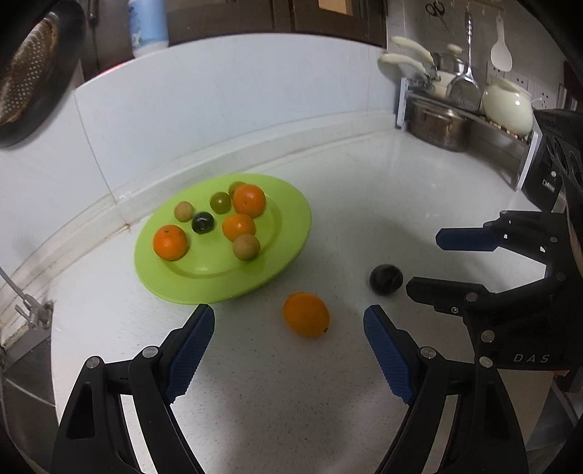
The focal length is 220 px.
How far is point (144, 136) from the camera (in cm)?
24.8
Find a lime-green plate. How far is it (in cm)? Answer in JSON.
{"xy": [209, 274], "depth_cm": 21.3}
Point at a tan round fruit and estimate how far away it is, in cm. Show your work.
Position in the image: (246, 245)
Edges: (233, 247), (260, 247)
Size in the image = 260 − 233 = 27 px
Physical size ≈ 2.7 cm
Distance = focal length × physical size / size in the image = 220 × 2.7 / 27 = 22.0 cm
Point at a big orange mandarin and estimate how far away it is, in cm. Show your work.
Position in the image: (306, 315)
Edges: (283, 306), (329, 322)
Size in the image = √((329 − 283)² + (322 − 306)²) = 49 px
Physical size ≈ 3.7 cm
Distance = focal length × physical size / size in the image = 220 × 3.7 / 49 = 16.6 cm
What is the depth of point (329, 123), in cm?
42.1
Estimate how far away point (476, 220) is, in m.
0.252
